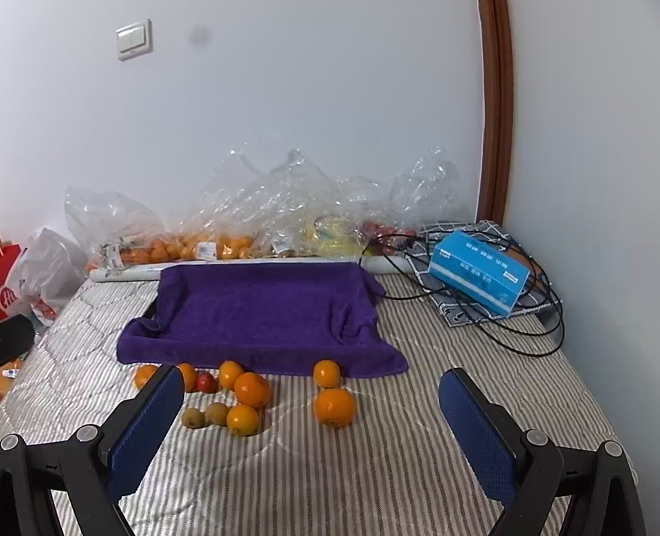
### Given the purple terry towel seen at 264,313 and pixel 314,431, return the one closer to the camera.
pixel 314,431

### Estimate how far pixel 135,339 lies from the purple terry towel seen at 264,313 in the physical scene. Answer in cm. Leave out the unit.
20.1

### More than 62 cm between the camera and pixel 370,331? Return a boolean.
false

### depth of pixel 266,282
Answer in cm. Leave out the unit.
53.8

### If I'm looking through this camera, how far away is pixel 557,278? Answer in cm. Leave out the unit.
48.7

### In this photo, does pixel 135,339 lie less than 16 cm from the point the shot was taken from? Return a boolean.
false

